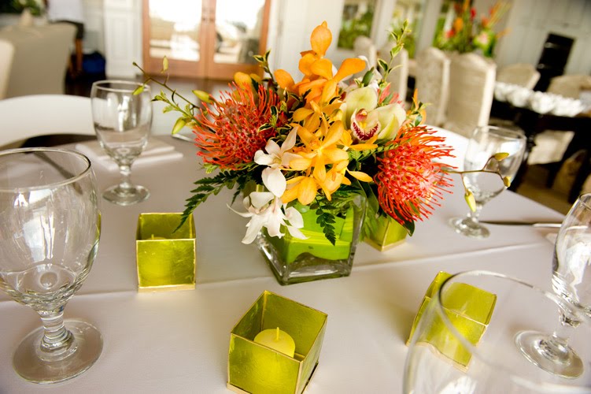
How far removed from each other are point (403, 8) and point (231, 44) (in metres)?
2.85

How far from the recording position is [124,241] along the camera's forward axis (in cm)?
65

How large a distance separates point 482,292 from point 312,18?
252 inches

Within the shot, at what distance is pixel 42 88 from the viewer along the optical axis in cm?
291

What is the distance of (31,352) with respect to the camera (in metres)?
0.43

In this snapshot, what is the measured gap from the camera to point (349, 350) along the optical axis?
19.4 inches

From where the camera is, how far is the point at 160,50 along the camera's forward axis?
5801 mm

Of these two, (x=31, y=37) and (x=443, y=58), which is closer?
(x=31, y=37)

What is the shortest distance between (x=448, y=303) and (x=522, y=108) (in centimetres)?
290

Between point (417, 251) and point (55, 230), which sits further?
point (417, 251)

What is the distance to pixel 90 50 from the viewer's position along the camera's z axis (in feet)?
18.7

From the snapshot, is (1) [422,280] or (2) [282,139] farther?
(1) [422,280]

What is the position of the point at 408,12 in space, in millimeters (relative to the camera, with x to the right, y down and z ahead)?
(1833, -2985, 6812)

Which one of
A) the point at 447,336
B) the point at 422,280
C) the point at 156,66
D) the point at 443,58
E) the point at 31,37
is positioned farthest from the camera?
the point at 156,66

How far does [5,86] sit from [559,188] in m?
3.75

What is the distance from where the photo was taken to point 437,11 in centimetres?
683

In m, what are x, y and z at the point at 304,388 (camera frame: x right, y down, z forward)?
(0.01, 0.20, 0.43)

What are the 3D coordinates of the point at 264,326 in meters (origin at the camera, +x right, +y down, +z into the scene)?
(-0.04, 0.15, 0.48)

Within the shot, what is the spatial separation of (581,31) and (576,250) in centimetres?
780

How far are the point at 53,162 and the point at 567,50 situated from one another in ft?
26.7

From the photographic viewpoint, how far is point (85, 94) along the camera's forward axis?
432 centimetres

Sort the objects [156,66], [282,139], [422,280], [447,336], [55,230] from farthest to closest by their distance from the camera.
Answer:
1. [156,66]
2. [422,280]
3. [282,139]
4. [55,230]
5. [447,336]

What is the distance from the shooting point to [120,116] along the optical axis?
78 centimetres
